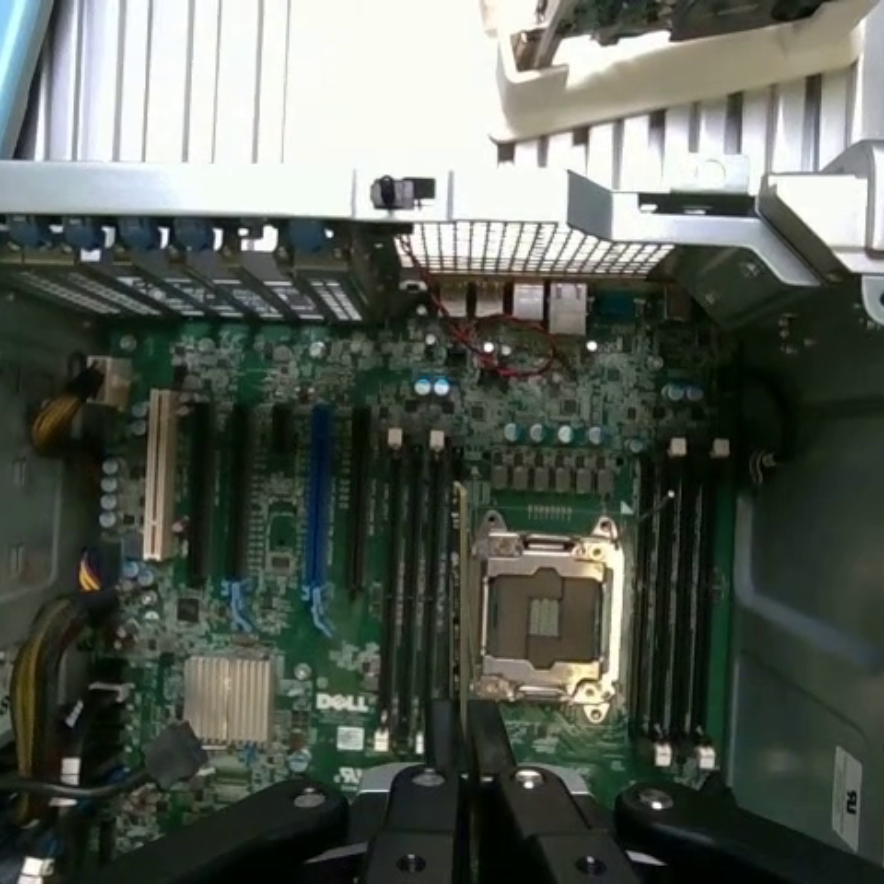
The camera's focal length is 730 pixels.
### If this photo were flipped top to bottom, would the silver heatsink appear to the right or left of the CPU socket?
Left.

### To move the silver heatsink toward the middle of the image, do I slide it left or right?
Right.

